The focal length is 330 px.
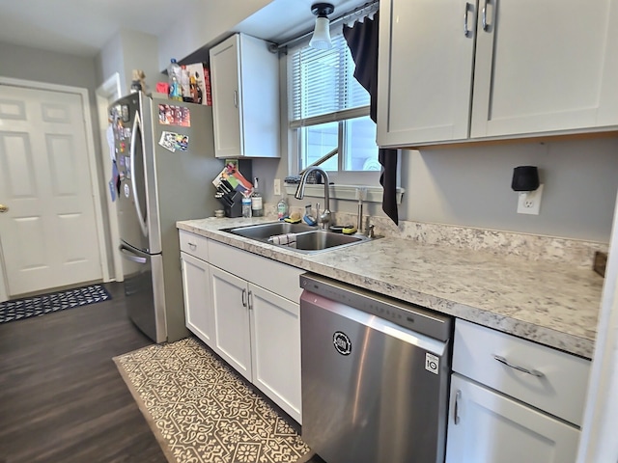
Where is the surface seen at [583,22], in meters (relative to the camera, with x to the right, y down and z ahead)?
(0.70, -0.54, 0.85)

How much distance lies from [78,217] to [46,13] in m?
1.90

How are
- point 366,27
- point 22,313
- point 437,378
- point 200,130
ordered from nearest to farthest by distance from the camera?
point 437,378 → point 366,27 → point 200,130 → point 22,313

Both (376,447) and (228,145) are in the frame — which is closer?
(376,447)

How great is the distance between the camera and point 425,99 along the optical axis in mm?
1196

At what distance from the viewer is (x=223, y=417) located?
168 cm

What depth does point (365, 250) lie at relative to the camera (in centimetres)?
144

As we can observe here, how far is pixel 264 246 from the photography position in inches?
60.6

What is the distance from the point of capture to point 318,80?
2102mm

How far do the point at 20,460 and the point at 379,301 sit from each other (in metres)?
1.70

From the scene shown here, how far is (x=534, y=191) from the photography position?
4.01 feet

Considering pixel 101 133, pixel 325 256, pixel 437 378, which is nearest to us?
pixel 437 378

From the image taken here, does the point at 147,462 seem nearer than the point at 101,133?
Yes

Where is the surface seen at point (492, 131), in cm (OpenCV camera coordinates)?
(58, -31, 104)

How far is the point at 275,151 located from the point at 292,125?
214 mm

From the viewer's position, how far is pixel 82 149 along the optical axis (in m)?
3.50

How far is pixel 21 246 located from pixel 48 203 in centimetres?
49

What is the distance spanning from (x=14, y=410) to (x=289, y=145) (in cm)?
218

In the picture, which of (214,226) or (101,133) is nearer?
(214,226)

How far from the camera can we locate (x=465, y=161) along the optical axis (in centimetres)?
141

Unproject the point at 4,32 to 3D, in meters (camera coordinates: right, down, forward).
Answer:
(-2.54, -1.66, 2.76)

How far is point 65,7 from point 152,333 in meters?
2.43

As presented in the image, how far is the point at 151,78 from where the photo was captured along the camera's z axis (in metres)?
2.96
